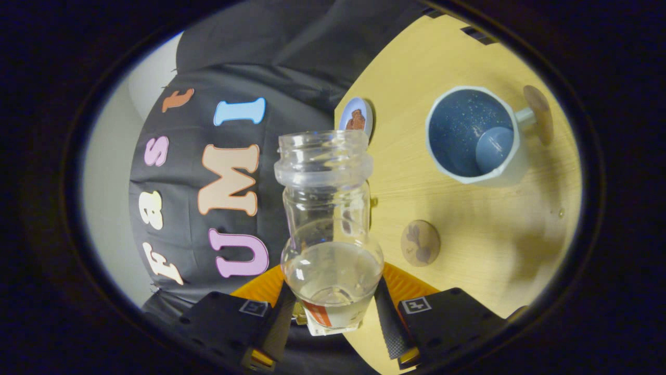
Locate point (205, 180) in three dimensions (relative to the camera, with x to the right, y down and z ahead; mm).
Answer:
(-627, -75, 637)

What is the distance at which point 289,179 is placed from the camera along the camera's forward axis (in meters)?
0.073

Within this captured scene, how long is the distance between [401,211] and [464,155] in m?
0.203

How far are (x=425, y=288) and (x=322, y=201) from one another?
0.091m

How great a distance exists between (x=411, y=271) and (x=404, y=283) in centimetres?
24.6

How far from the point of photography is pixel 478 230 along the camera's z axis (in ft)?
0.585

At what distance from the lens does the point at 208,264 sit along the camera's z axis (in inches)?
23.73

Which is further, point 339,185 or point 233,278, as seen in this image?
point 233,278

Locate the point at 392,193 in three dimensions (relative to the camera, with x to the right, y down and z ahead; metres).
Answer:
(0.127, -0.002, 0.379)

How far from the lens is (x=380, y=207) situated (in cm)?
41.7

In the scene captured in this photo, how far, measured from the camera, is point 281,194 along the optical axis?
0.727 metres

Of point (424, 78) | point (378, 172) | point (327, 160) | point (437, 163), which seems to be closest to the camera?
point (327, 160)

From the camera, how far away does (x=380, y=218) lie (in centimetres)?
41.0

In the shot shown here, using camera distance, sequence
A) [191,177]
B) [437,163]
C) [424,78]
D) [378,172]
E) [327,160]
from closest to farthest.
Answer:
[327,160], [437,163], [424,78], [378,172], [191,177]

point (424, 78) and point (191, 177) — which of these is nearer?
point (424, 78)

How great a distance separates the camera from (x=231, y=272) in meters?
0.633

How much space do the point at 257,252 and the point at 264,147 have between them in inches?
22.01

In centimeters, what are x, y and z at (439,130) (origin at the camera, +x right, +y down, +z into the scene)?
(11.2, -8.0, 15.0)

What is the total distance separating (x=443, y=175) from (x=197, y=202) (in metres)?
0.929

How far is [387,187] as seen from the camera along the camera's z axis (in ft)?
1.295

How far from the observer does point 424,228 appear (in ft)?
0.920

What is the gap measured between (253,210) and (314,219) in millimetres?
710
